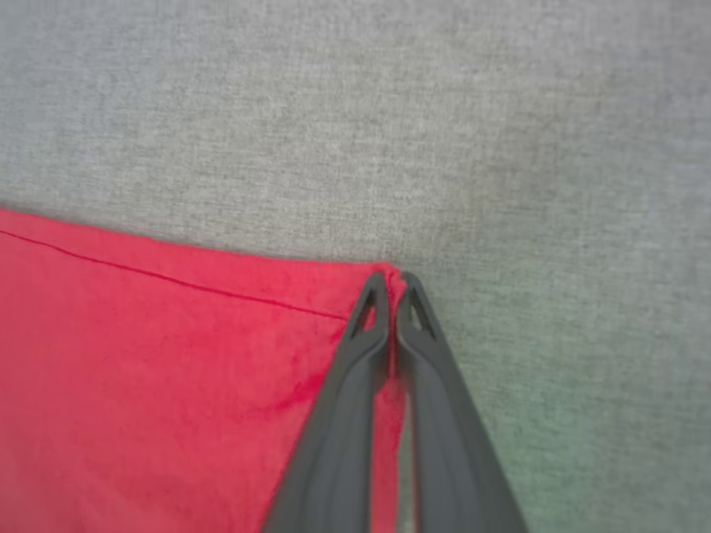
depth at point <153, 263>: 12.9 cm
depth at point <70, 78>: 15.0 cm
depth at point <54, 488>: 13.7 cm
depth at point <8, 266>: 14.4 cm
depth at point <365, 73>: 11.9 cm
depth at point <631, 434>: 9.6 cm
